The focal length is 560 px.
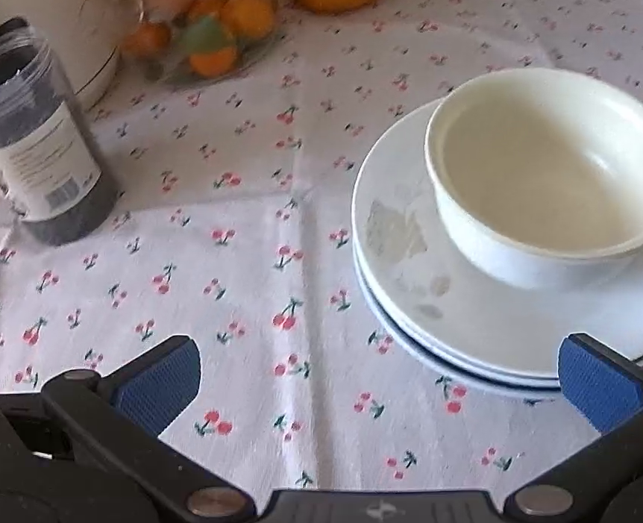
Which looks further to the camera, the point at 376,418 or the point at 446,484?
the point at 376,418

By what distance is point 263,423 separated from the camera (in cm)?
25.1

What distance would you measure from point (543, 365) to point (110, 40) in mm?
387

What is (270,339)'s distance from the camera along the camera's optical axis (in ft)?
0.910

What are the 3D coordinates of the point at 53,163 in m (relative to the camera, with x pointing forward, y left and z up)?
(0.290, 0.155, 0.053)

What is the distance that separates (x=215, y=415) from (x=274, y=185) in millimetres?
147

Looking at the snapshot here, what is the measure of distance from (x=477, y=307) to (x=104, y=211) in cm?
23.8

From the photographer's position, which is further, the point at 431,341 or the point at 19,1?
the point at 19,1

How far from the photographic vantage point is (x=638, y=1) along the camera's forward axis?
440 millimetres

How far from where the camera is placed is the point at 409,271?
257mm

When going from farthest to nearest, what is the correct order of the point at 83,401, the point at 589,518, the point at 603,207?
the point at 603,207 > the point at 83,401 > the point at 589,518

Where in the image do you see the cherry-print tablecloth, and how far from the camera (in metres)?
(235, 226), 0.324 metres

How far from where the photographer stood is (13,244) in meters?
0.338

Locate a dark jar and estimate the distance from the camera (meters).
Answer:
(33,136), 0.271 meters

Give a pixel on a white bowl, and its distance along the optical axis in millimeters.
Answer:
[556, 174], 256 millimeters

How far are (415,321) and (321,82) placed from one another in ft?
0.773

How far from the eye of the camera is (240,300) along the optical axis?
0.963ft

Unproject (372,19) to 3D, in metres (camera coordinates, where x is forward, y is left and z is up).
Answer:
(0.445, -0.041, 0.207)

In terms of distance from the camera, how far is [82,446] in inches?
3.16

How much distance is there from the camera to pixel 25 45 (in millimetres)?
276
